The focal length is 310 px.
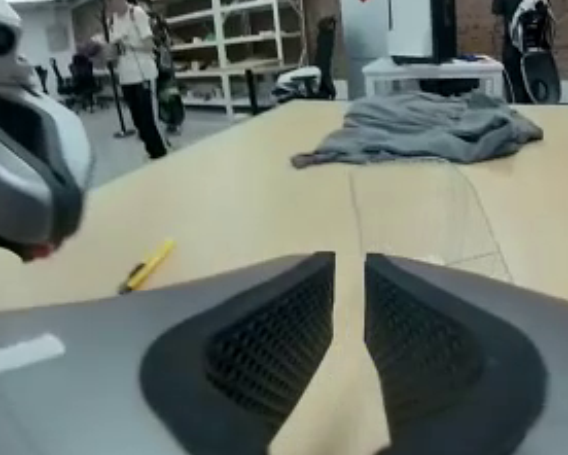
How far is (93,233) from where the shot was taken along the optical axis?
47.0 centimetres

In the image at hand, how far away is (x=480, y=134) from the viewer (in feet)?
1.49

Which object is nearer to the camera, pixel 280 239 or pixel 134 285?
pixel 134 285

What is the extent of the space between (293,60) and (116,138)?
277.2 cm

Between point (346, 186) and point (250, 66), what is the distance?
3334 millimetres

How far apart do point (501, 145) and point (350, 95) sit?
307.8 cm

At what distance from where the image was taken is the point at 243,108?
421.0 centimetres

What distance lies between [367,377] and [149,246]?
12.34 inches

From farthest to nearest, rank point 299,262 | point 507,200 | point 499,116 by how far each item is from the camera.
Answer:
point 499,116
point 507,200
point 299,262

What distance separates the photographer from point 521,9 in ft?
4.64

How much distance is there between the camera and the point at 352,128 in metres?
0.63

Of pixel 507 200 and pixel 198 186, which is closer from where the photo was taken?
pixel 507 200

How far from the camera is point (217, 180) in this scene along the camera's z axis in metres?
0.57

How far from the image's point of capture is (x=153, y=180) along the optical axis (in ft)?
1.99

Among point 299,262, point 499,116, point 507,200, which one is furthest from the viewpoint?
point 499,116

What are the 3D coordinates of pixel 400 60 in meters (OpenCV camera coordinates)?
(0.693, -0.982, 1.601)

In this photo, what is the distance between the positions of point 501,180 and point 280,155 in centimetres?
41.1

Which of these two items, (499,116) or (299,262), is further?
(499,116)

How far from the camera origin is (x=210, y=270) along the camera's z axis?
37.4 centimetres

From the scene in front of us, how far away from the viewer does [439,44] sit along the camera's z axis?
1.20 metres

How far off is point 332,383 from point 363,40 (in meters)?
3.29

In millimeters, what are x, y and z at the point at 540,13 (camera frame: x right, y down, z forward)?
(1857, -1416, 1382)

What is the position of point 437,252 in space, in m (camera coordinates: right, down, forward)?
(0.143, 0.031, 0.286)
